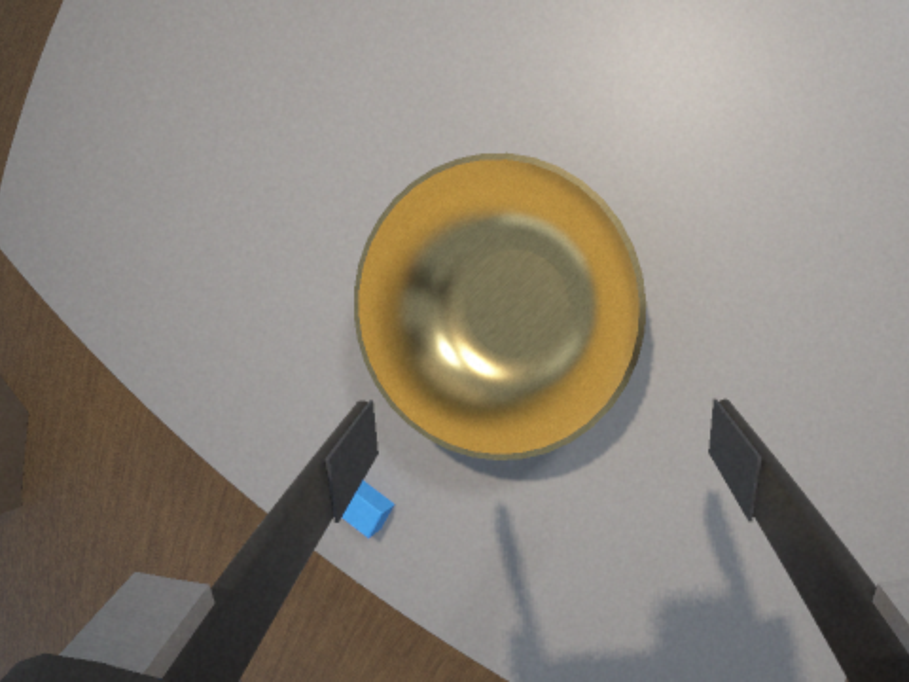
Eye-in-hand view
Input: Need to align with the bowl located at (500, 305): what's my horizontal and vertical correction?
Output: Left by 0.8 inches; up by 0.2 inches
Input: I need to line up with the block. How far sideways?
Output: Left by 3.9 inches
Input: What lateral and vertical jog brings the TCP onto the line toward pixel (800, 124)?
Output: Right by 5.0 inches; up by 4.0 inches
Input: How far must the jaws travel forward to reach the level of the bowl?
Output: Around 5.9 inches
